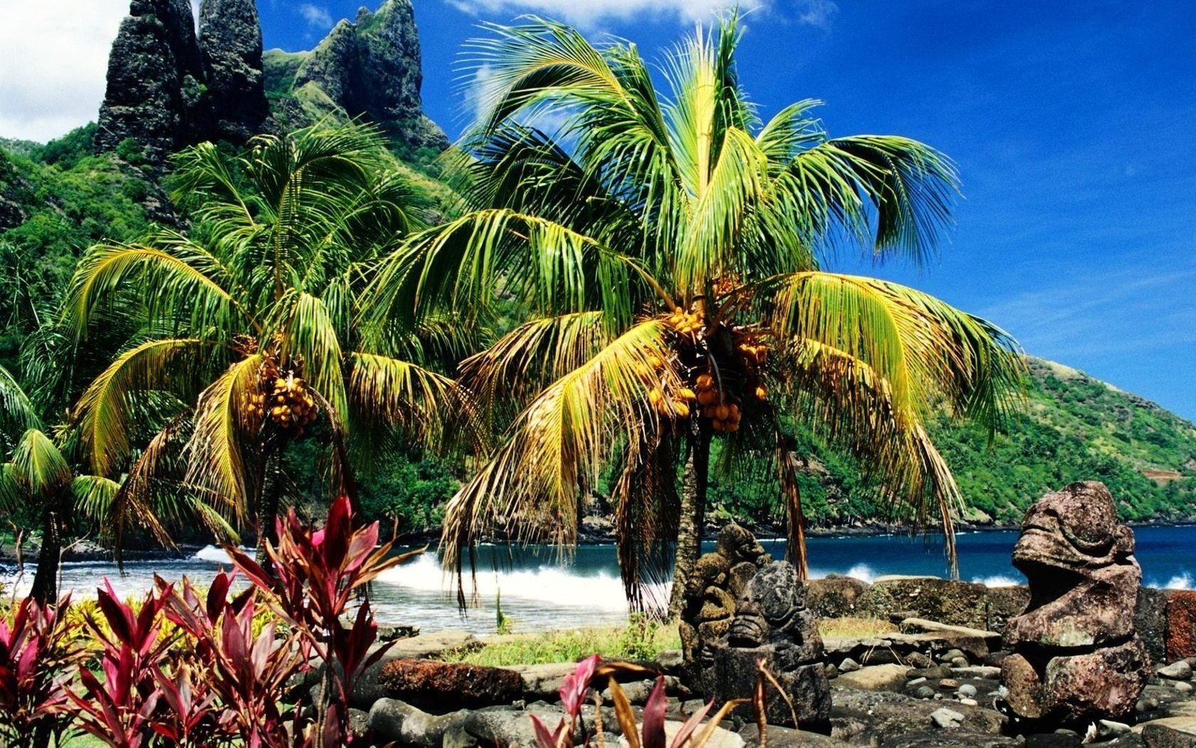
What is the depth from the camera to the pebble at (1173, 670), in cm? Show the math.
Edge pixels: (1157, 670), (1193, 670)
True size across the view ~ 29.3 cm
Size in pixels = 1193 - 1157 = 36 px
Focal length ~ 960 px
Depth = focal length * true size / size in pixels = 960 * 29.3 / 36 = 781.3 cm
